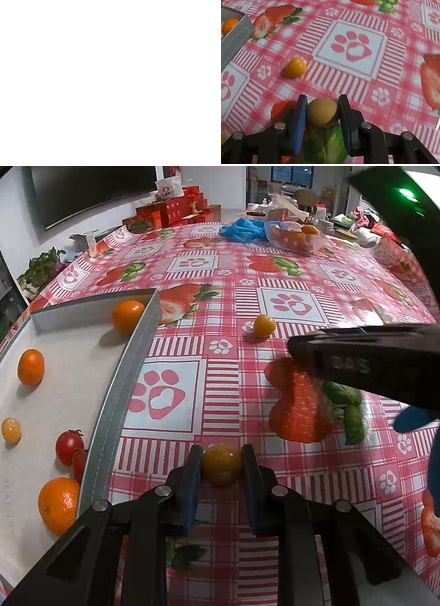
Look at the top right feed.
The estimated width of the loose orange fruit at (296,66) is 0.023 metres.
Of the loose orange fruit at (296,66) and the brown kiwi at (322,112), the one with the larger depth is the loose orange fruit.
